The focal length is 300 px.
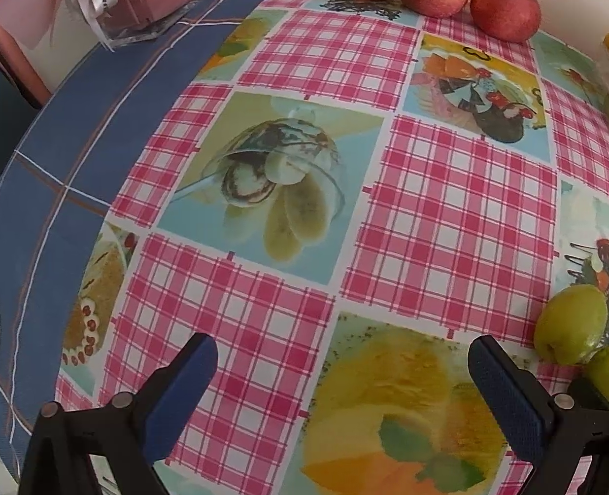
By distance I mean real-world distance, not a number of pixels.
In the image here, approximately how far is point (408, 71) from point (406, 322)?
179mm

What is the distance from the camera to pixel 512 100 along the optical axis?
17.4cm

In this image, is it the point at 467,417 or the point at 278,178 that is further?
the point at 278,178

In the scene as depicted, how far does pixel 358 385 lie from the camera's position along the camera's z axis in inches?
5.34

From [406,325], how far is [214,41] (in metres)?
0.293

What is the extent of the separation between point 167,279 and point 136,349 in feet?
0.155

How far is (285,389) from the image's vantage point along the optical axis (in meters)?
0.139

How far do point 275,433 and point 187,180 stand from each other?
158mm

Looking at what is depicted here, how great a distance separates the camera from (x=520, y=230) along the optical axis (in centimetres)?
14.8

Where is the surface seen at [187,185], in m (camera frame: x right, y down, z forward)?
(-0.076, -0.039, 0.183)

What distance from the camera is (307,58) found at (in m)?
0.205

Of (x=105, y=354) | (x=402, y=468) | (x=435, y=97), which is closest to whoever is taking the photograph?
(x=402, y=468)

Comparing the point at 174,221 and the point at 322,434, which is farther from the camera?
the point at 174,221

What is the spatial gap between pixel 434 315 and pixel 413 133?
4.44 inches

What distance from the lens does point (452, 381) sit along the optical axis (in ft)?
0.425

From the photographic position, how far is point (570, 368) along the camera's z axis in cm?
11.7

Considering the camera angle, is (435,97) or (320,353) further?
(435,97)

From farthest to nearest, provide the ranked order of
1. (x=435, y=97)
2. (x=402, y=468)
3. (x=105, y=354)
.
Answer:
(x=435, y=97) → (x=105, y=354) → (x=402, y=468)

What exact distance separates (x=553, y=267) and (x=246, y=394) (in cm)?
19.1

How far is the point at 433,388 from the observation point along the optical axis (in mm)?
130

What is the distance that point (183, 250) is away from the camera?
169 mm

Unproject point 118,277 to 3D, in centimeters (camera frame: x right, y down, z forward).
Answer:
(-12.2, 1.9, 16.9)

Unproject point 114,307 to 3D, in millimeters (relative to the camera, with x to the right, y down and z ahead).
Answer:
(-123, 37, 163)
